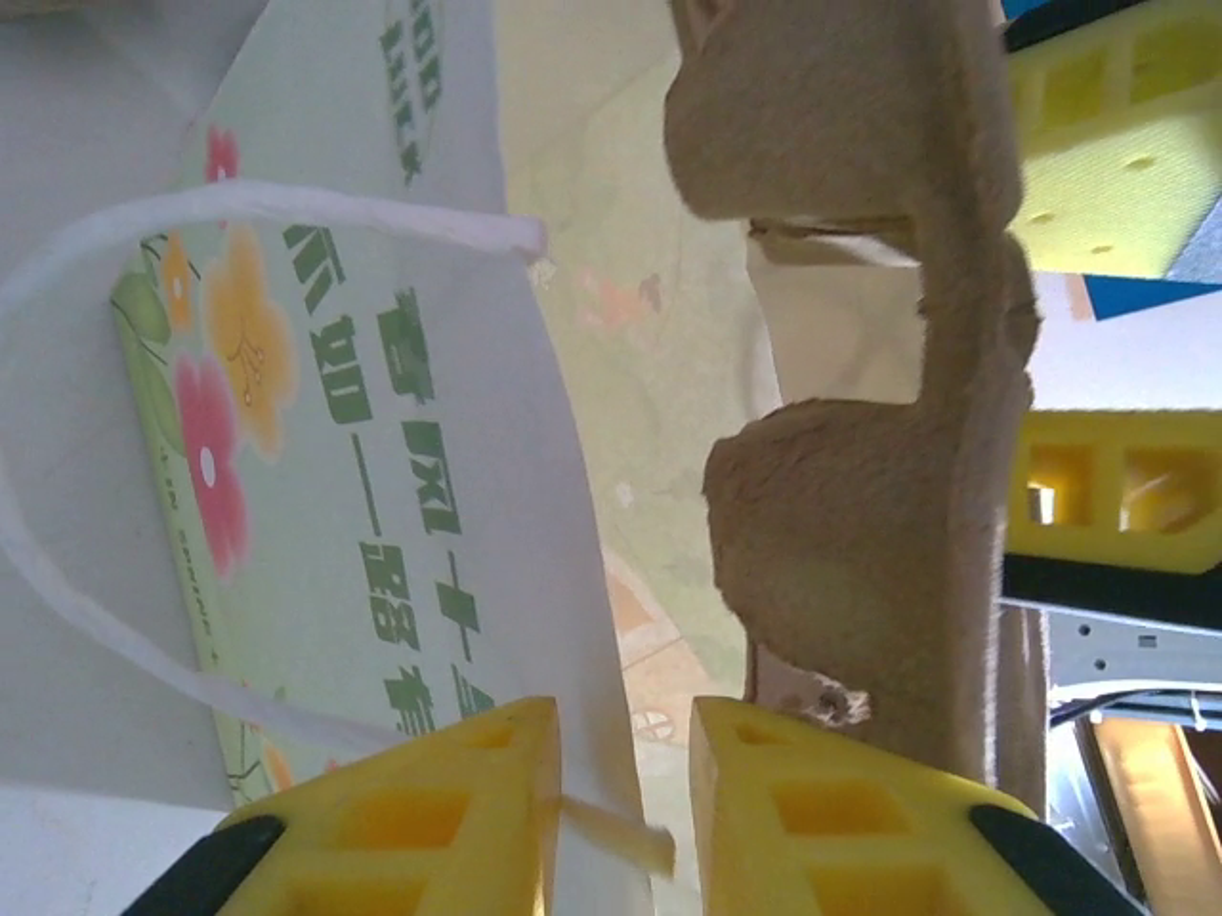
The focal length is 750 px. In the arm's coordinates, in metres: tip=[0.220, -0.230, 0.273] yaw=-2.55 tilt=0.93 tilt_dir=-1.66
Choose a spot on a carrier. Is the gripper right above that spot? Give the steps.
Carrier: at (860, 516)
Spot straight below the gripper: (621, 735)
Offset right in the picture ≈ 0.015 m
Offset up in the picture ≈ 0.025 m
Picture right, in the arm's axes = (cos(yaw), sin(yaw)) = (cos(-2.55), sin(-2.55)) = (-0.830, -0.558)
Picture up, in the arm's axes = (-sin(yaw), cos(yaw)) = (0.558, -0.830)
Move = offset right · picture right + offset up · picture up = 0.015 · (-0.830, -0.558) + 0.025 · (0.558, -0.830) = (0.002, -0.029) m
New position = tip + move = (0.220, -0.230) + (0.002, -0.029) = (0.222, -0.259) m
Distance to move = √(0.002² + (-0.029)²) = 0.029 m
Lined up (within 0.02 m)? 0.029 ≥ 0.02, so no
